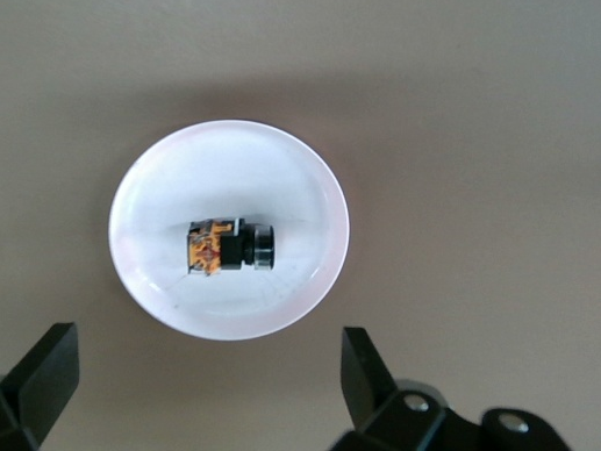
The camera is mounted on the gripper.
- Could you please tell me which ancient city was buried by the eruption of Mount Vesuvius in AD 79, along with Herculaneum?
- Pompeii
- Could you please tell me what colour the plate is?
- White
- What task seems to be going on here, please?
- A gripper seems to be getting ready to pick up a small item, though it isn't holding anything yet.
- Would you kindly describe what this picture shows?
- A small part with a clear, orange-and-black body and a silver and black end lies on a round white plate on a plain greyish-beige surface, with black gripper fingers at the bottom edge.
